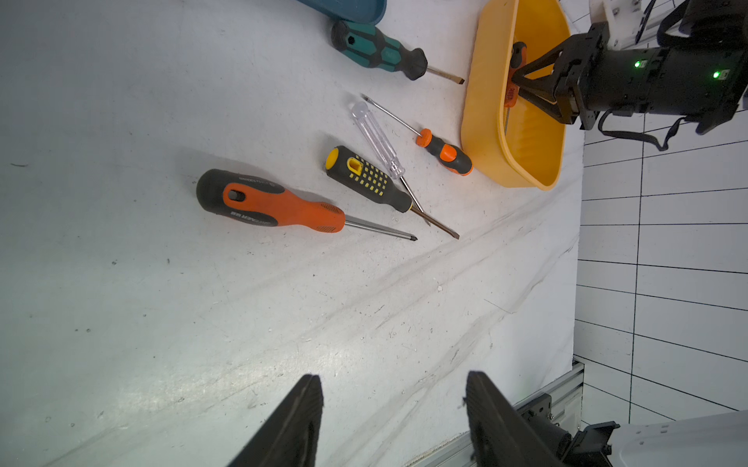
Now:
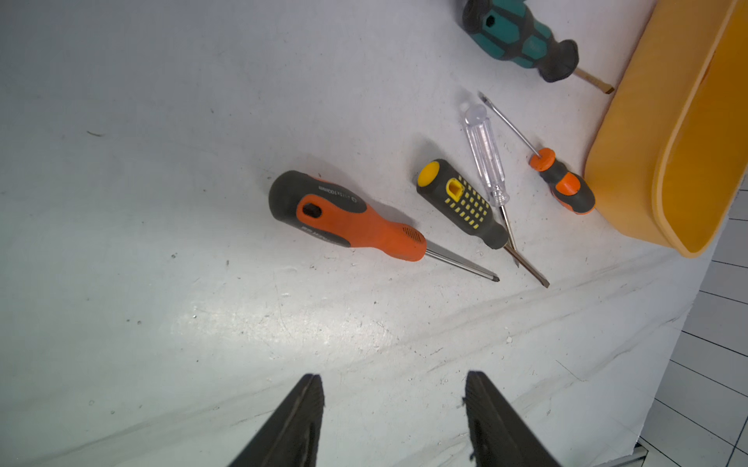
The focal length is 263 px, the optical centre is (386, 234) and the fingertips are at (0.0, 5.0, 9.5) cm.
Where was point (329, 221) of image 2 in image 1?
[253, 202]
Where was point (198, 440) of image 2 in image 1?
[168, 435]
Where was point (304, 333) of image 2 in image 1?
[254, 313]
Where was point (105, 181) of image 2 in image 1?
[35, 204]
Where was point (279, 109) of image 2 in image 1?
[192, 124]
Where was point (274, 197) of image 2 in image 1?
[200, 192]
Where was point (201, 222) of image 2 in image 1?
[136, 228]
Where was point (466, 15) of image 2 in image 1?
[333, 38]
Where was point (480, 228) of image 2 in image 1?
[384, 194]
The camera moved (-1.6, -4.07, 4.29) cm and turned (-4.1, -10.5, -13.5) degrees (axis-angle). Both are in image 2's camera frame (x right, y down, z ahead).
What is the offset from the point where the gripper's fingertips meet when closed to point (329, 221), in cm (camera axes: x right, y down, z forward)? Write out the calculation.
Same point in image 1: (253, 202)
Lens distortion: small
With the camera's turn undone = (253, 202) rotated by (4.1, 10.5, 13.5) degrees = (320, 162)
Parallax in y = 162 - 221 = -59 px
Pixels from centre = 162 - 234 = -72 px
Depth = (focal length * move down - pixels from centre * move ahead) / parallax = (263 * (-4.07) - (-72) * 4.29) / (-59) = (-1070.41 - (-308.88)) / (-59) = -761.53 / (-59) = 12.9 cm
Right of the camera = (x - centre x) * depth / focal length = (329 - 386) * 12.9 / 263 = -2.8 cm
Down from the camera = (y - centre y) * depth / focal length = (221 - 234) * 12.9 / 263 = -0.6 cm
From the fingertips = (right, down, depth) - fingertips = (-2.8, -0.6, 12.9) - (0.0, 5.0, 9.5) = (-2.8, -5.6, 3.4) cm
Between the fingers? no
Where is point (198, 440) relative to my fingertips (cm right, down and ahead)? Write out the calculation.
Same point in image 1: (168, 435)
Lens distortion: small
With the camera's turn undone = (168, 435) rotated by (4.1, 10.5, 13.5) degrees = (215, 343)
Parallax in y = 343 - 440 = -97 px
Pixels from centre = 343 - 234 = 109 px
Depth = (focal length * move down - pixels from centre * move ahead) / parallax = (263 * (-4.07) - 109 * 4.29) / (-97) = (-1070.41 - 467.61) / (-97) = -1538.02 / (-97) = 15.9 cm
Right of the camera ~ -11.5 cm
Down from the camera ~ 11.7 cm
From the fingertips = (right, down, depth) - fingertips = (-11.5, 11.7, 15.9) - (0.0, 5.0, 9.5) = (-11.5, 6.7, 6.4) cm
Between the fingers? no
